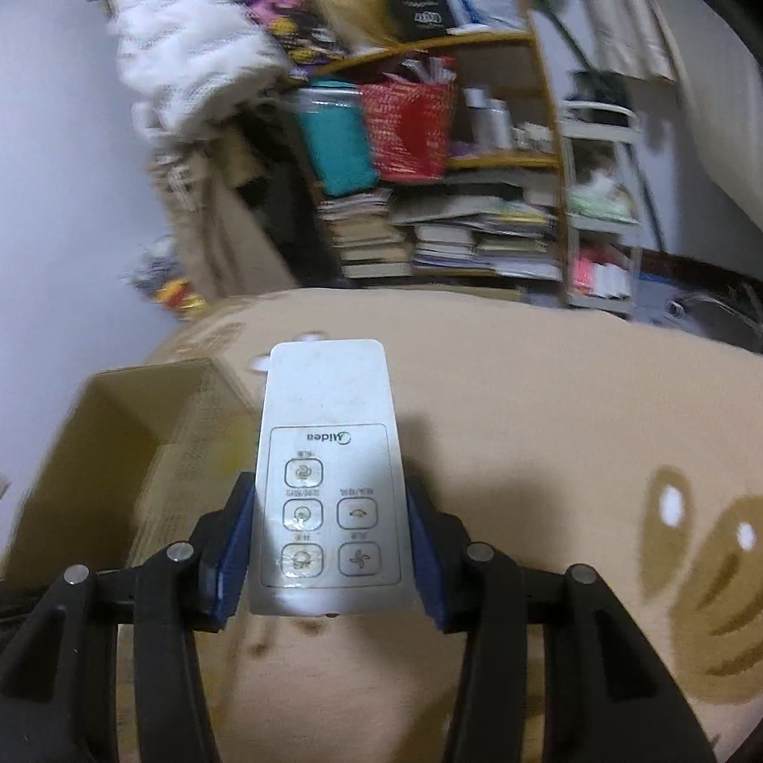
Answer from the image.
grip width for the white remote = 2.0 inches.
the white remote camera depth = 4.2 inches.
